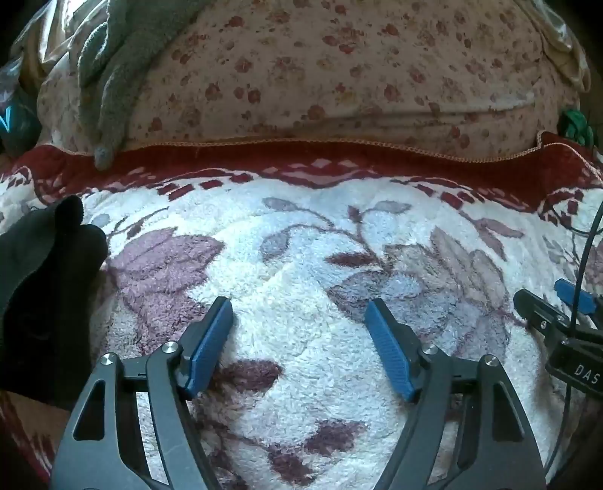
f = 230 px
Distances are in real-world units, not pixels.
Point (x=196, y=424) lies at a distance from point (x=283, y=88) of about 0.362 metres.
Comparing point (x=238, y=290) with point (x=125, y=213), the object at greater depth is point (x=125, y=213).
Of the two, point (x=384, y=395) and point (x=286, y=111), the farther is point (x=286, y=111).
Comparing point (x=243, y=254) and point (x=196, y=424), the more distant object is point (x=243, y=254).
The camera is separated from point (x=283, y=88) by 0.272 metres.
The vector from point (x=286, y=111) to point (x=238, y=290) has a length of 0.266 metres.
